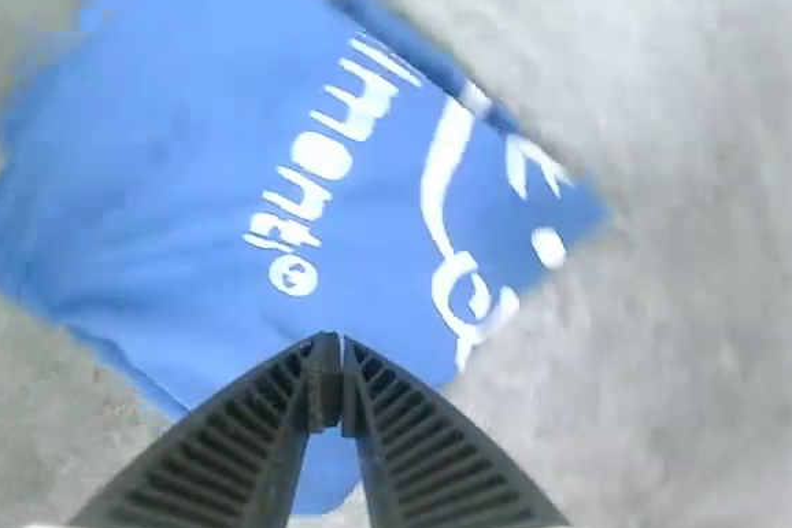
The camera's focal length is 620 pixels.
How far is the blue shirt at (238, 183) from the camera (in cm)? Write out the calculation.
Real span ~ 17.9 cm
Edges: (71, 51), (465, 362)
Span in pixels = sqrt((465 - 71)**2 + (362 - 51)**2) = 502 px
Distance from the camera = focal length * real span / span in pixels = 620 * 17.9 / 502 = 22.1 cm
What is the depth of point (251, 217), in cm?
22.4
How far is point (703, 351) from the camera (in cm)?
24.5
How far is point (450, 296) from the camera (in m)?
0.236
